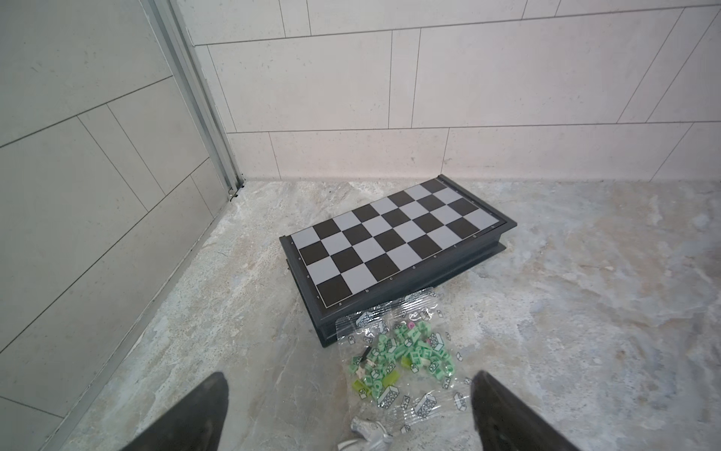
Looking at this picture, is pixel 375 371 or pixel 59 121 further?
pixel 59 121

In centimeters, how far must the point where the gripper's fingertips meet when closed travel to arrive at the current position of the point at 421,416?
14.5

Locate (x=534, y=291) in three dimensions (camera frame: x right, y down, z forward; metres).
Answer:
(0.203, 0.052, 0.271)

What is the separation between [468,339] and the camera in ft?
0.789

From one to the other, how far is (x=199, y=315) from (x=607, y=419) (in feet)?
1.241

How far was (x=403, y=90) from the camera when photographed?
38.0cm

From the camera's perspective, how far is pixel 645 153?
39.2 centimetres

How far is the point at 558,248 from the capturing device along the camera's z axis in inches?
12.17

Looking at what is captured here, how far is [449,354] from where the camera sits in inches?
8.89

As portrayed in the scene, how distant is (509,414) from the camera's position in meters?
0.071

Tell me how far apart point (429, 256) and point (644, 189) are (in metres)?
0.382

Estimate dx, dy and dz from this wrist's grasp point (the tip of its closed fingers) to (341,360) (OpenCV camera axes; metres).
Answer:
(-0.005, 0.054, 0.141)

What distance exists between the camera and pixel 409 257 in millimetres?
267

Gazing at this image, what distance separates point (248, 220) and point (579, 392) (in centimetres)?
41.9

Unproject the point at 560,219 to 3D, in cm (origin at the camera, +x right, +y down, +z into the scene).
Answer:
(29.1, -2.6, 34.3)

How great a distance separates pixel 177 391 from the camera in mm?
227

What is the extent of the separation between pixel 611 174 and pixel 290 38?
1.798ft

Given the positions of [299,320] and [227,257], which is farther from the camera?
[227,257]

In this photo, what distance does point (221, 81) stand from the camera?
0.403 meters

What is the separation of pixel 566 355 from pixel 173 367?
36.5 centimetres

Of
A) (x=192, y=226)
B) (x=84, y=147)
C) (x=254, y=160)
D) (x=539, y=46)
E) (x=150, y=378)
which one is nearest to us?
(x=150, y=378)

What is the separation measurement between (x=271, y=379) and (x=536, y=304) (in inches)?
10.71

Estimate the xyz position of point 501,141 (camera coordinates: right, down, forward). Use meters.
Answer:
(0.251, -0.149, 0.409)

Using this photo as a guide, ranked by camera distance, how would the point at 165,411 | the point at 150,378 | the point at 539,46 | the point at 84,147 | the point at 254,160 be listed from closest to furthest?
the point at 165,411 < the point at 150,378 < the point at 84,147 < the point at 539,46 < the point at 254,160

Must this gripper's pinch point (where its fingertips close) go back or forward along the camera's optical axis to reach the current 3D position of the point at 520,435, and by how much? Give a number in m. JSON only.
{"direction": "back", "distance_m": 0.028}

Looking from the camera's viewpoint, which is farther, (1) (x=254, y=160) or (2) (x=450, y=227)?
(1) (x=254, y=160)

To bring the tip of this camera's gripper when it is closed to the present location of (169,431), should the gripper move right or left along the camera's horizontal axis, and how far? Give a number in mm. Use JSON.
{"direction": "left", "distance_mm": 45}
